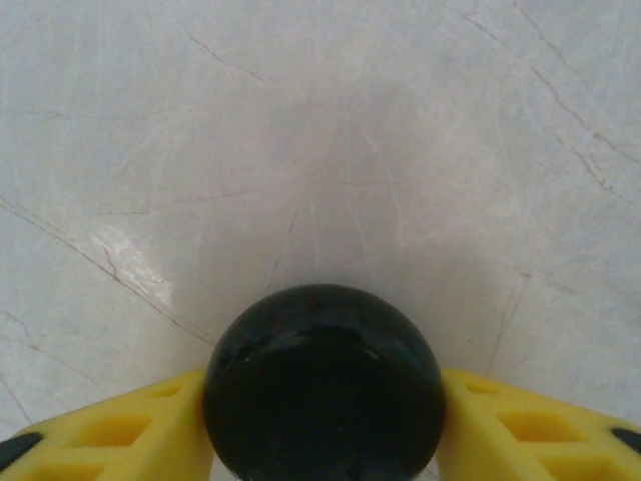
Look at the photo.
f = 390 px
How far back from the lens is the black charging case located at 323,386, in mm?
71

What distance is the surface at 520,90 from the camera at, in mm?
76

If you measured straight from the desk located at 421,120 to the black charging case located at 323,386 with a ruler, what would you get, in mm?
55

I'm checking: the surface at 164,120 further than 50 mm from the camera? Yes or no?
yes

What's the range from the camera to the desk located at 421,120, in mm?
78

